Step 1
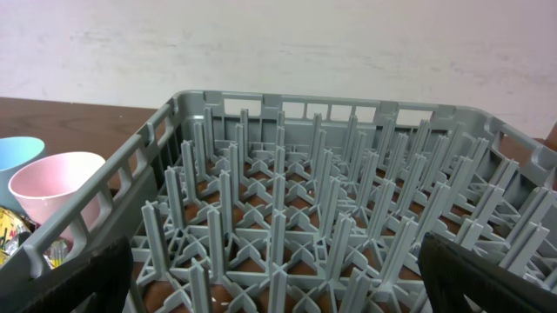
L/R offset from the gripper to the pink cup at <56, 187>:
left by 23 cm
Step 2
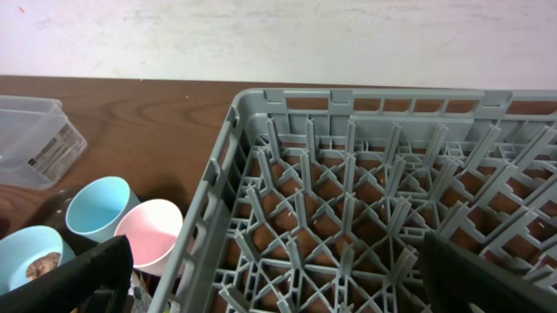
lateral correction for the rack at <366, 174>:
right
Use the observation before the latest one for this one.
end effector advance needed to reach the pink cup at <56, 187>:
18 cm
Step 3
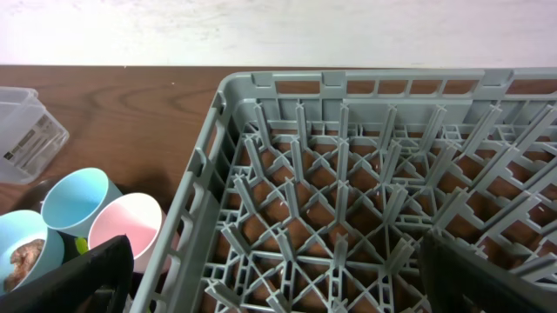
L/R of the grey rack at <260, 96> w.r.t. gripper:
left
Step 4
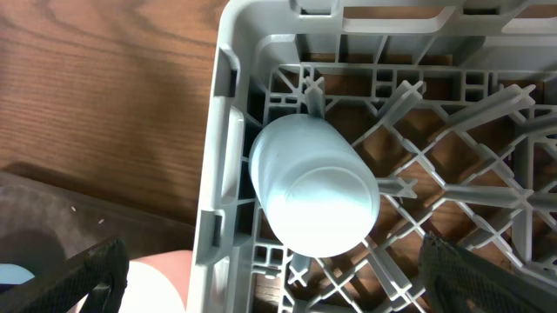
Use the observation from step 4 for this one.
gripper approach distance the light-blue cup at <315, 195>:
4 cm
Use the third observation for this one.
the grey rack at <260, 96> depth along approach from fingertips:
33 cm
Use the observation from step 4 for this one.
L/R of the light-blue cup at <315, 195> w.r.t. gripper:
right
